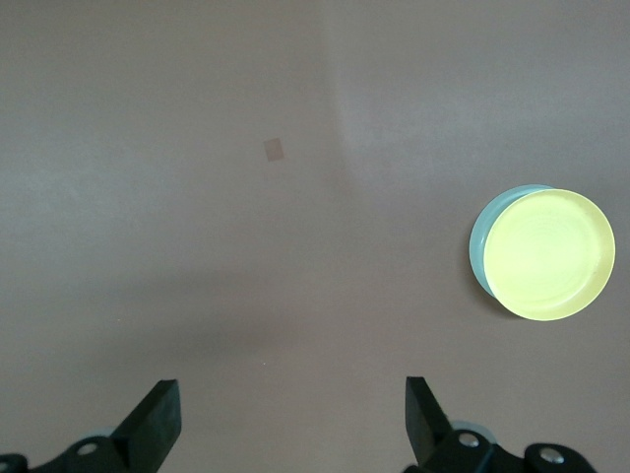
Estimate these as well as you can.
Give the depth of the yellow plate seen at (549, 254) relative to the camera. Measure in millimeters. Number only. 536
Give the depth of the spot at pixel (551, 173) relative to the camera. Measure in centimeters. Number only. 55.2
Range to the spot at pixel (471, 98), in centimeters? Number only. 53.8
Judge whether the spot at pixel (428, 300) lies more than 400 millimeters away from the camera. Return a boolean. True
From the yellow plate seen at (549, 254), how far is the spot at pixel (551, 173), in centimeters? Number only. 11.9
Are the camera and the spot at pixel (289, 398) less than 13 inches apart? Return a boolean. False
